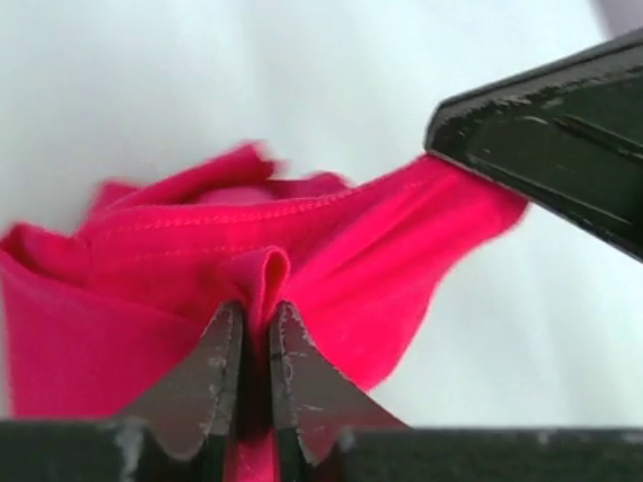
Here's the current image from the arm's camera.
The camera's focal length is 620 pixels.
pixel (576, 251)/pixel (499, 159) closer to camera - pixel (499, 159)
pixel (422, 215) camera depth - 192 millimetres
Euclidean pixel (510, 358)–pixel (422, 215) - 392 millimetres
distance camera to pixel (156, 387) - 91 millimetres
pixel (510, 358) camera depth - 544 millimetres
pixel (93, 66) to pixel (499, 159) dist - 323 millimetres
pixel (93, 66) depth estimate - 415 millimetres
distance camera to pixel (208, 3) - 481 millimetres
